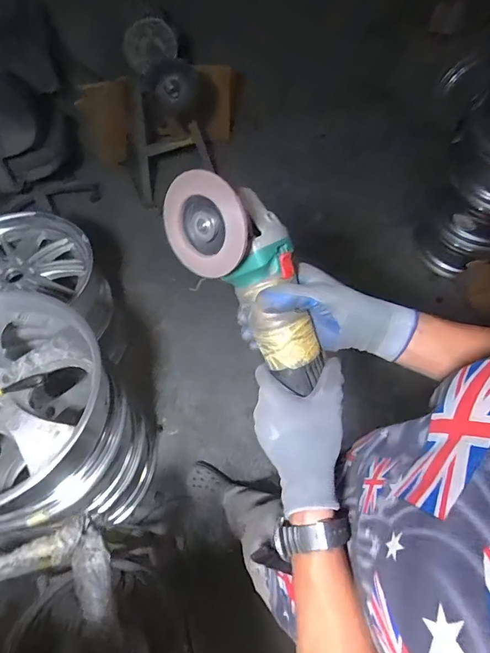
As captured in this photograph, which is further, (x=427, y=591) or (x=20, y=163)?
(x=20, y=163)

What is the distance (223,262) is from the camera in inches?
14.99

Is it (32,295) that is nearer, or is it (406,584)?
(406,584)

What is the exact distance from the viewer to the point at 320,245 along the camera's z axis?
6.630 ft

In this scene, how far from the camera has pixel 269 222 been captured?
40.2cm

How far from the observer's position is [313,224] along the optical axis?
6.279 feet

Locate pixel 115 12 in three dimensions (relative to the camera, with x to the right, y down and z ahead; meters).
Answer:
(-0.404, -0.982, 1.231)

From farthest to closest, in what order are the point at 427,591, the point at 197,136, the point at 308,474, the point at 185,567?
1. the point at 197,136
2. the point at 185,567
3. the point at 308,474
4. the point at 427,591

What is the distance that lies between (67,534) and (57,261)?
2.899 feet

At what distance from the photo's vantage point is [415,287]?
211.4 cm

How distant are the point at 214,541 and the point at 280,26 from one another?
1513 millimetres

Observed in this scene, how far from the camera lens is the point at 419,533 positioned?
0.25m

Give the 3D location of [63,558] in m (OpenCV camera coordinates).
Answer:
(-0.270, 0.345, 0.586)

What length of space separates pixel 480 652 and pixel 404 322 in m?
0.30

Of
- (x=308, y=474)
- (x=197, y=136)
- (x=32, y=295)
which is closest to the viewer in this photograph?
(x=308, y=474)

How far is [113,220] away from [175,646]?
1568 millimetres

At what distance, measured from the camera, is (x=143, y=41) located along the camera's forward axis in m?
1.34

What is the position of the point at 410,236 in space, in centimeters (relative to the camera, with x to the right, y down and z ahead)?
(79.0, -43.1, 188.4)

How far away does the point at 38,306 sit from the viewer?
0.93 metres

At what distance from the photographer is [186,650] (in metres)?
1.00

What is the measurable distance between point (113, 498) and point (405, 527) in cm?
104.3

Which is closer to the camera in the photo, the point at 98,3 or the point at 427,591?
the point at 427,591

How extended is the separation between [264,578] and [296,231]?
5.372 ft
